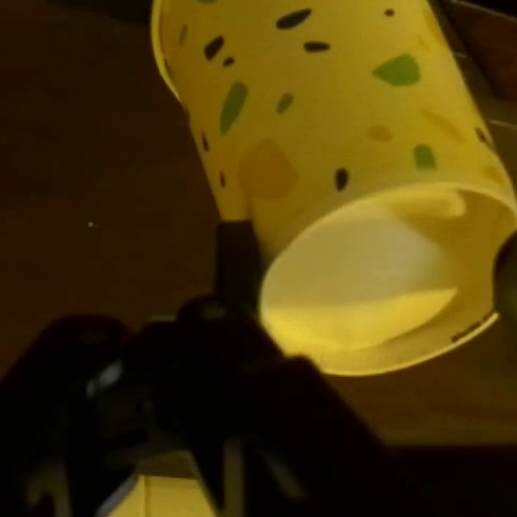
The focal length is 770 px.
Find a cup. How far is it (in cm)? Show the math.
Location: (300, 43)
Opposite edges: (208, 176), (460, 73)
Span in the image = √((460 − 208)² + (176 − 73)²) = 272 px
Physical span ≈ 6.1 cm
Depth = focal length × physical span ÷ span in the image = 770 × 6.1 ÷ 272 = 17.3 cm
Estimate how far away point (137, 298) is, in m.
0.33
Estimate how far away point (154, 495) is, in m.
0.45
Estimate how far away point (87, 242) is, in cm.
30.0
